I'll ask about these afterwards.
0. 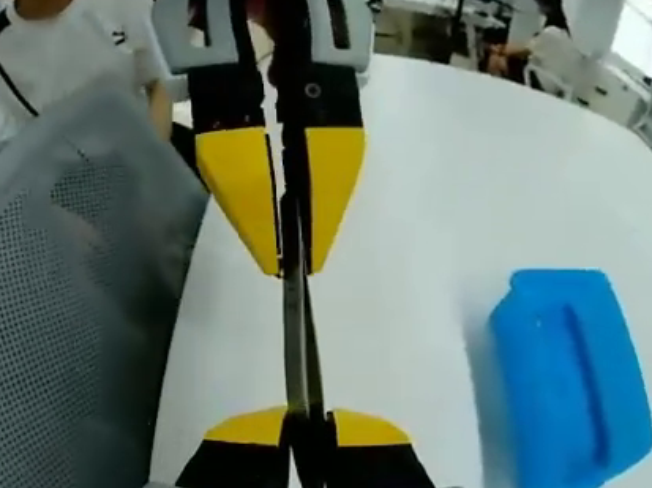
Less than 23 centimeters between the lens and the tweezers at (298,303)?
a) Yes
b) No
a) Yes
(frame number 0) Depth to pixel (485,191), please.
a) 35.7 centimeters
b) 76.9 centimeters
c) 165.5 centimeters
a) 35.7 centimeters
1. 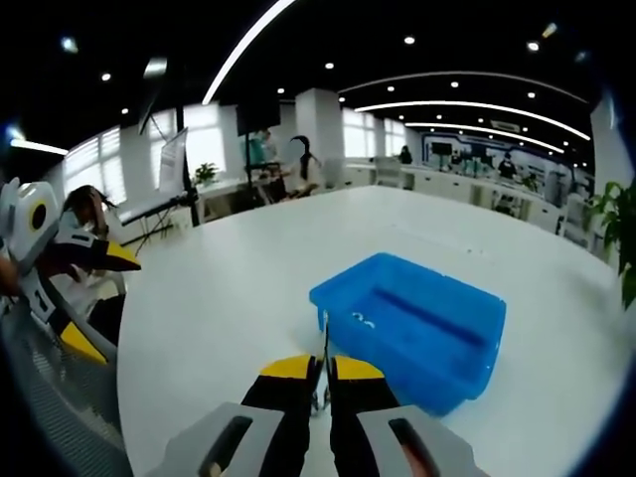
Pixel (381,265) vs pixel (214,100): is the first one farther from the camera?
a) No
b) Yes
a) No
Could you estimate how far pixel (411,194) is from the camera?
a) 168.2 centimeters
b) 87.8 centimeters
b) 87.8 centimeters
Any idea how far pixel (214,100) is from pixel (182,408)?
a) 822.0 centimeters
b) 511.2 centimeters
b) 511.2 centimeters
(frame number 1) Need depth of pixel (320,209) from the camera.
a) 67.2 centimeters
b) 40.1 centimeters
a) 67.2 centimeters
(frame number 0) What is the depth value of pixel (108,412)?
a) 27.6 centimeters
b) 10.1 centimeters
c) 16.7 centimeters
c) 16.7 centimeters
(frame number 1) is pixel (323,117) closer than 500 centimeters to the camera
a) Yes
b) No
a) Yes
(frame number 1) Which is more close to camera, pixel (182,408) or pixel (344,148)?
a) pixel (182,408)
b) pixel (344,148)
a) pixel (182,408)
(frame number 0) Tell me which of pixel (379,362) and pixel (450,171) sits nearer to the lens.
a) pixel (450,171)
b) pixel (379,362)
b) pixel (379,362)
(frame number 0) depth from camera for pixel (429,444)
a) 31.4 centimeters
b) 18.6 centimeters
b) 18.6 centimeters
